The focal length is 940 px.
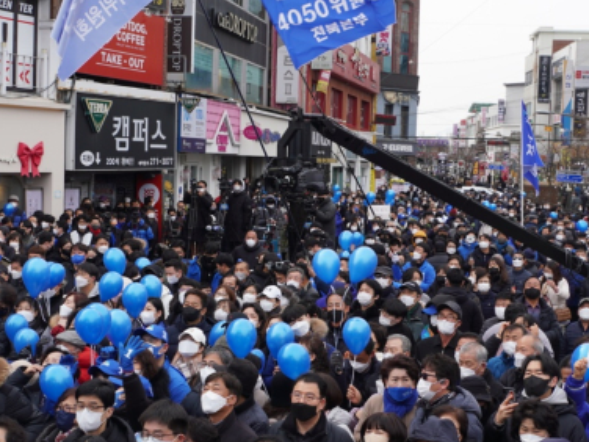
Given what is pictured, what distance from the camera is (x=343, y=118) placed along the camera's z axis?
54.8 metres

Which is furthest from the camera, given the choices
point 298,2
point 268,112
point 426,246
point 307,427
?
point 268,112

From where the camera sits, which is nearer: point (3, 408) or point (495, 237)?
point (3, 408)

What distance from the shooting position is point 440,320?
8533 millimetres

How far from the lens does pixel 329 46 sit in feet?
38.6

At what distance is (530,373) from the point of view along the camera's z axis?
6.42 metres

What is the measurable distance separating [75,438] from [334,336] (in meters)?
4.27

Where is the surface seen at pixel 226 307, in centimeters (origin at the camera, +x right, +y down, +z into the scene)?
(-68, 87, 937)

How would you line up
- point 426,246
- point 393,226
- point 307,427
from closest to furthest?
point 307,427 → point 426,246 → point 393,226

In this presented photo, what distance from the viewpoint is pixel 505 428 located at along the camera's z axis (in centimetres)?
602

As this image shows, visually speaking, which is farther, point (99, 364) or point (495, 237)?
point (495, 237)

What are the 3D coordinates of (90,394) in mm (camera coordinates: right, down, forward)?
(-1227, 1039, 5610)

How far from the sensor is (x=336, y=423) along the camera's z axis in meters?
6.20

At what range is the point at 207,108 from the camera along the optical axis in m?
28.9

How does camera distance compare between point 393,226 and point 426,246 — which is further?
point 393,226

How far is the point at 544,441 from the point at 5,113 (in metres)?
16.7

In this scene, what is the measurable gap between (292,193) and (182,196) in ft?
63.1

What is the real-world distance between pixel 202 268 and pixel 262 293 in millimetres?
5354

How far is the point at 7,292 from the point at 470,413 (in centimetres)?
538

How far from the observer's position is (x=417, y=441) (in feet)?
17.7

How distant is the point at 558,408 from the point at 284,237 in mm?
10399

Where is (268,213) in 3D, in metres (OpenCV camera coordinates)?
(-0.41, -0.11, 15.03)

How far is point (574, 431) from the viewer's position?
5780mm
